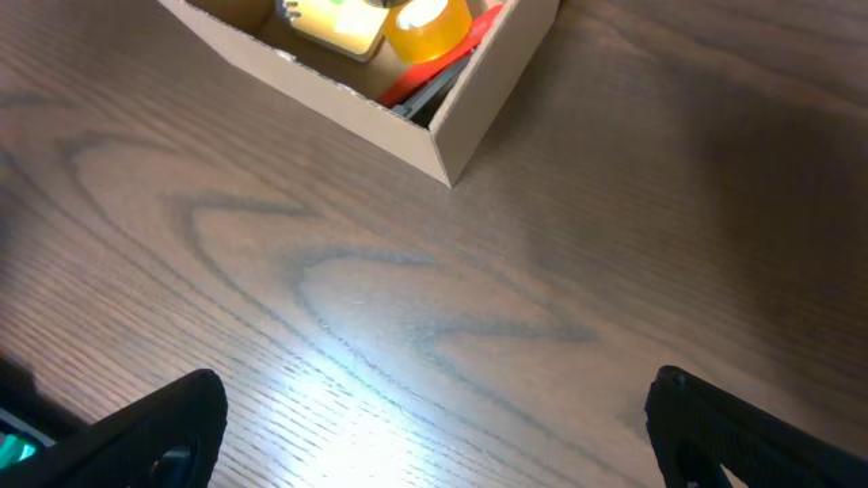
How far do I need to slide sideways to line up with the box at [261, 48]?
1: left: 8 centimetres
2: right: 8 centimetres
1
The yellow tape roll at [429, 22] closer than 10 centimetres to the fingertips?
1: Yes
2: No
2
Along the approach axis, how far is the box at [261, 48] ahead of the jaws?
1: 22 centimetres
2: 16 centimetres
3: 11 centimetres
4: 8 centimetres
2
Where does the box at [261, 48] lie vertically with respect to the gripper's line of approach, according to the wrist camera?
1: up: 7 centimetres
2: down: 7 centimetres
1
